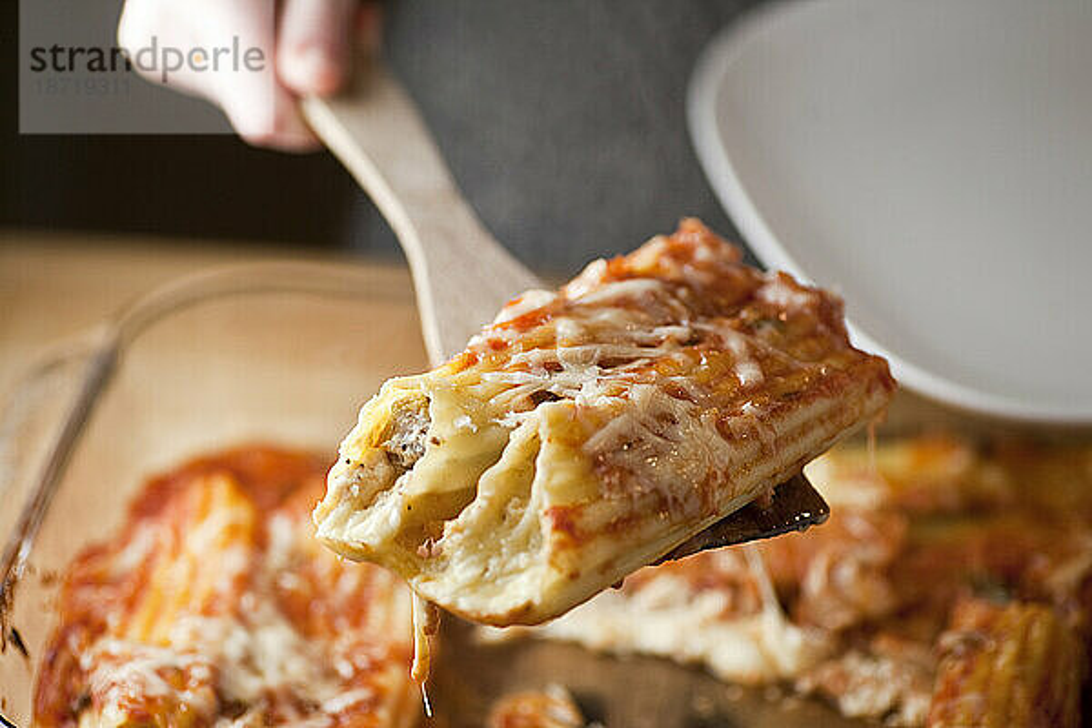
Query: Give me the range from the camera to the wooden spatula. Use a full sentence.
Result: Looking through the camera, the wooden spatula is about 45.9cm away.
